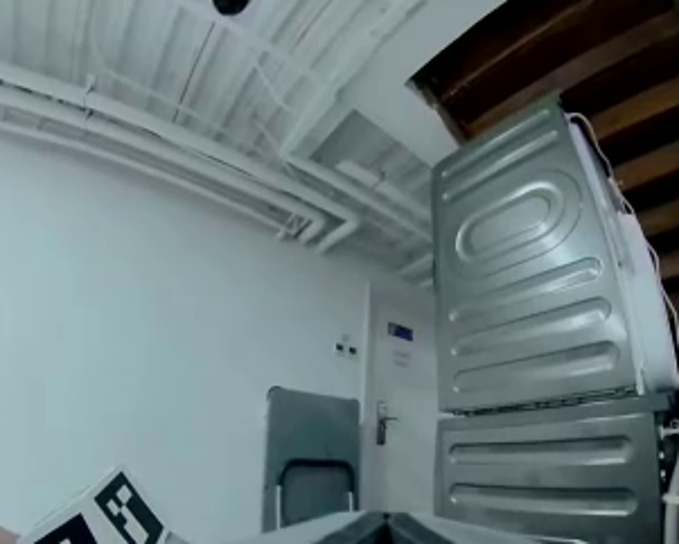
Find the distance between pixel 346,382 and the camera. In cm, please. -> 237.2 cm.
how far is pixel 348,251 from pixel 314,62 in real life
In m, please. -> That's roughly 1.496 m.
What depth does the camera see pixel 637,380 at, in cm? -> Roughly 44.2 cm.
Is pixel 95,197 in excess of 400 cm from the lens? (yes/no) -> no
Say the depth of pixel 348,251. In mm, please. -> The camera is 2887 mm from pixel 348,251.
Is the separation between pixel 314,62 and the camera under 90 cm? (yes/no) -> no
